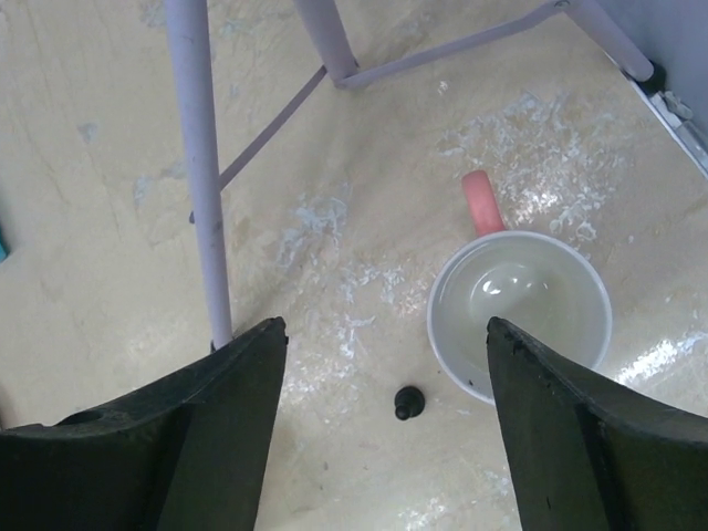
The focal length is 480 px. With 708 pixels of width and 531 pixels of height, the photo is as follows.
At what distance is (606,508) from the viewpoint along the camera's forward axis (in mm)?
67

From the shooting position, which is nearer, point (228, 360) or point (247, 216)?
point (228, 360)

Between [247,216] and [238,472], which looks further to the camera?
[247,216]

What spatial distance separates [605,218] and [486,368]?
13.4cm

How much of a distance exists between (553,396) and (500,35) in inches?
11.44

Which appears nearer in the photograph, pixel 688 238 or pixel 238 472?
pixel 238 472

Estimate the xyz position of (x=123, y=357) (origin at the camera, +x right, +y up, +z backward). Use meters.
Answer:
(-0.184, -0.074, -0.397)

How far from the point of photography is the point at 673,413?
75 mm

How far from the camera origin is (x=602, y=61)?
11.62 inches

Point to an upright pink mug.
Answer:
[519, 310]

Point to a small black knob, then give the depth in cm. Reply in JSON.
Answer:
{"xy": [408, 403], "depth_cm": 31.9}

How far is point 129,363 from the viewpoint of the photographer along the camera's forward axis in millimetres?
395

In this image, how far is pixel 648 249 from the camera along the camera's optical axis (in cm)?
28.7

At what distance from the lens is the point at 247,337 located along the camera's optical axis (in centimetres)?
12.2

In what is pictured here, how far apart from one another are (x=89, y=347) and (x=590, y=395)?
416 millimetres

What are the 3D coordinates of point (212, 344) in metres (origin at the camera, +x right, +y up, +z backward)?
(-0.099, -0.056, -0.348)

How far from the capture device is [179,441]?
0.244 ft

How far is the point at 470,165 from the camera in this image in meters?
0.319

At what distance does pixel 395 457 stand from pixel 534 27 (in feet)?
1.000
